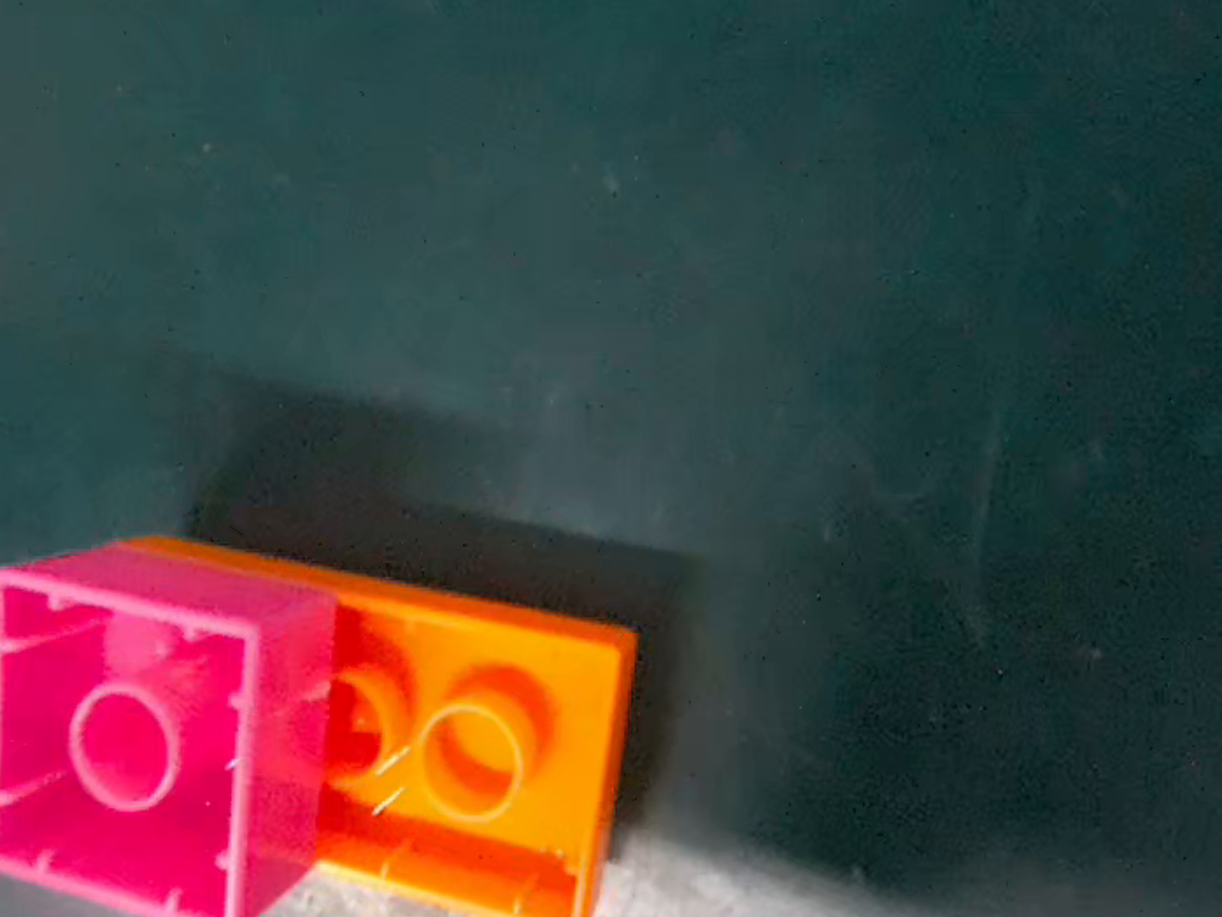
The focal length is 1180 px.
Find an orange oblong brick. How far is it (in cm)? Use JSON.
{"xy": [481, 695], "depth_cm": 13.1}
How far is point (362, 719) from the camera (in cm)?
13.7
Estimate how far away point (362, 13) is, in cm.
14.0
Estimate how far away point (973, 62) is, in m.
0.12
